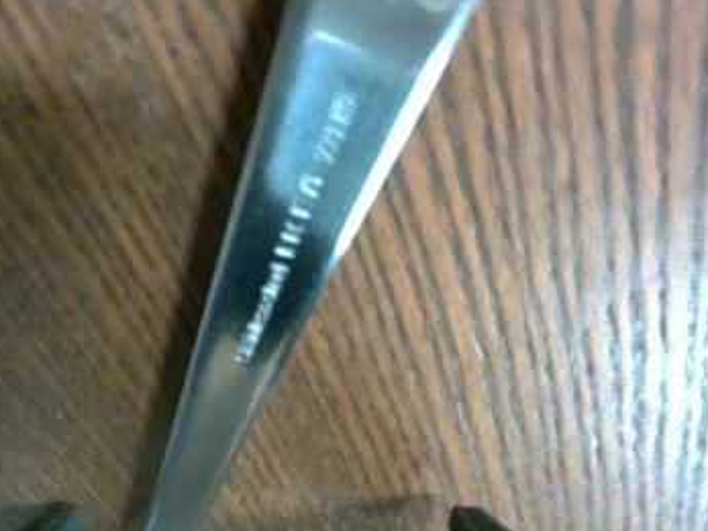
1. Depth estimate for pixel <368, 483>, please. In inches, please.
From where the picture was taken, pixel <368, 483> is about 3.8in away.
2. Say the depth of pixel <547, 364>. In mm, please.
The camera is separated from pixel <547, 364> by 91mm.
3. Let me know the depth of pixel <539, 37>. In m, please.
From the lens, pixel <539, 37> is about 0.068m away.
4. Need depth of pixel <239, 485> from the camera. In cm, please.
Pixel <239, 485> sits 9.2cm from the camera.
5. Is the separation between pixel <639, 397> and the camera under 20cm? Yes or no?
yes
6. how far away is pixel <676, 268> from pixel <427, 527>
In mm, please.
The 3D distance between pixel <427, 527> and pixel <676, 268> comes to 52mm.
